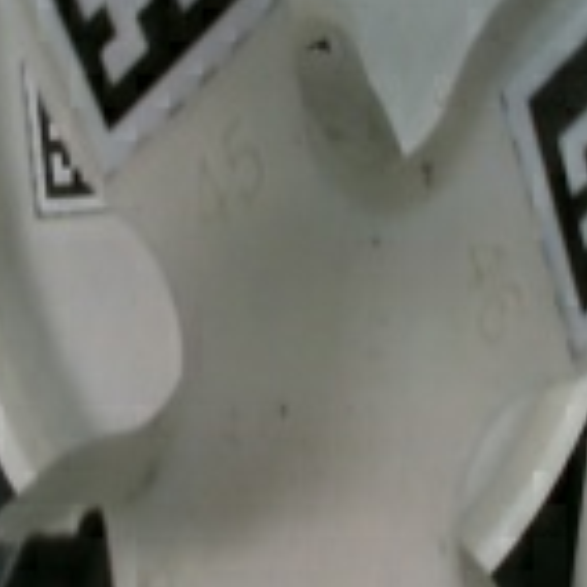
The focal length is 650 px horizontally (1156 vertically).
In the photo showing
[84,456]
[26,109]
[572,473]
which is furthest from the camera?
[572,473]

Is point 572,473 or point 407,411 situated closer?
point 407,411

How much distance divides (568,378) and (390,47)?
10.7cm

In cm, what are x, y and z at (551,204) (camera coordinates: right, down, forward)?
(3.3, -0.6, 8.2)

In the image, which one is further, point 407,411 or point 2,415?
point 2,415

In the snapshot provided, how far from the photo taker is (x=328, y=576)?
0.307 ft

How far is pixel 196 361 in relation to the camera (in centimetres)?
8.6

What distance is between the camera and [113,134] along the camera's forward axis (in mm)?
79

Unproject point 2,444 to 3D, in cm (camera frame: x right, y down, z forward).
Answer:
(-8.3, 2.4, 19.5)

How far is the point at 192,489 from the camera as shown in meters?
0.09

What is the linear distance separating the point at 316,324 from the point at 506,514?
0.14 m

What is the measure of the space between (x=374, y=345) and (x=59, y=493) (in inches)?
1.72

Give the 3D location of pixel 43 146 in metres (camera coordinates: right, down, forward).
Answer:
(-0.070, -0.023, 0.189)

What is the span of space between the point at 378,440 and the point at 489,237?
0.02m

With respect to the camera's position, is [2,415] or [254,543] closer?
[254,543]

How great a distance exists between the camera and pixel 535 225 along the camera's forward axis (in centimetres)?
8.3

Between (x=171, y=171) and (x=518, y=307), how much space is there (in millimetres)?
46

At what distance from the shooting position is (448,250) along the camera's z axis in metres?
0.08

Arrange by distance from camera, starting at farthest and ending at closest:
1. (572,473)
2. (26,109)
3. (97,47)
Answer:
(572,473) → (26,109) → (97,47)

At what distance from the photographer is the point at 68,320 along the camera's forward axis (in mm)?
200

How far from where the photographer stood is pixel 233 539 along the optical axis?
0.09 metres

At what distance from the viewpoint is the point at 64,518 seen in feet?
0.29
